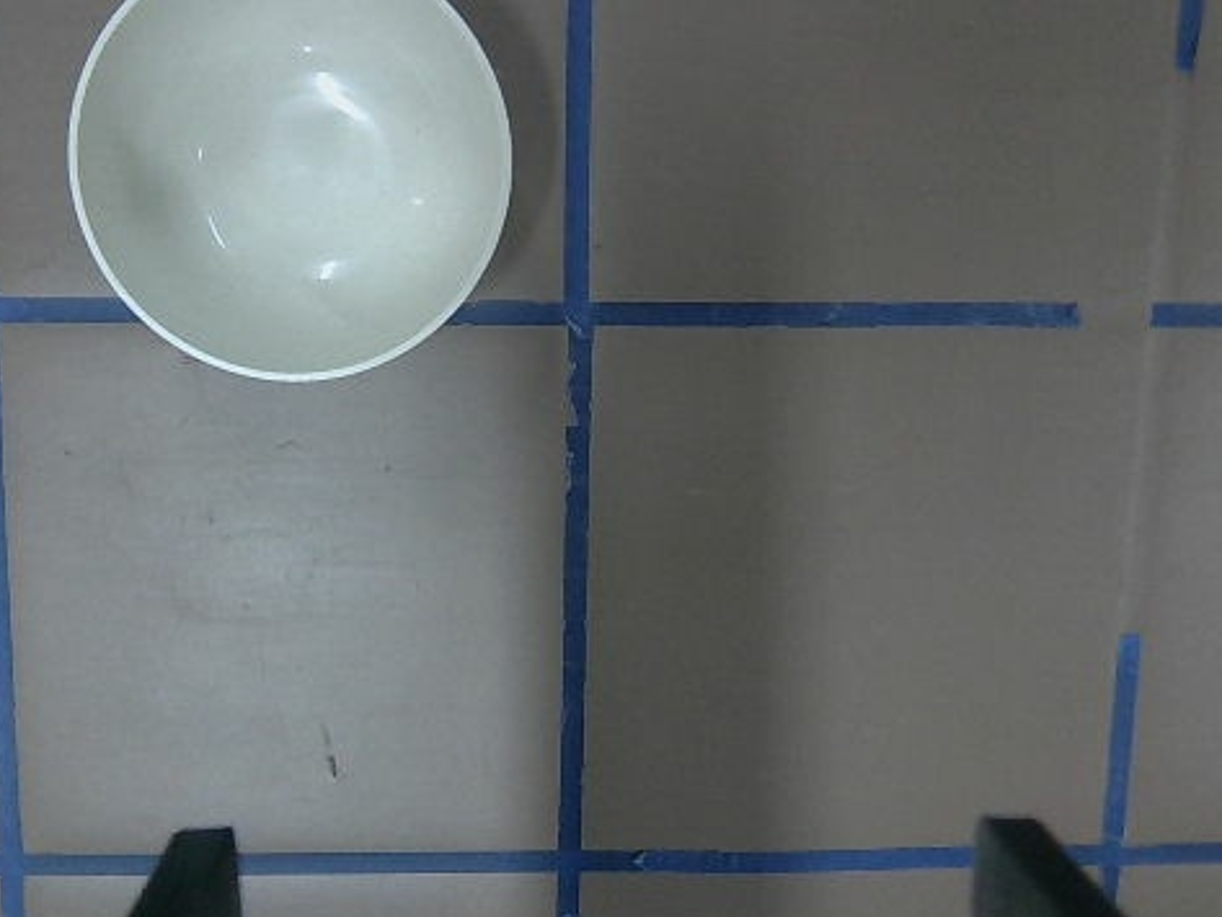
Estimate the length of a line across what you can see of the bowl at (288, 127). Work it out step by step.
Physical size ~ 15.9 cm
Edges: (134, 310), (445, 0)
Size in pixels = sqrt((445 - 134)**2 + (310 - 0)**2) = 439 px
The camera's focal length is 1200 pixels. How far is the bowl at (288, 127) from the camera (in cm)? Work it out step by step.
Distance from the camera = focal length * physical size / size in pixels = 1200 * 15.9 / 439 = 43.5 cm
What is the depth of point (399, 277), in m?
0.475
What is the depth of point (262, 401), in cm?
49.3
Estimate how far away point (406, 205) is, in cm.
47.7
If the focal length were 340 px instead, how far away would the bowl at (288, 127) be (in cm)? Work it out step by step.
Distance from the camera = focal length * physical size / size in pixels = 340 * 15.9 / 439 = 12.3 cm
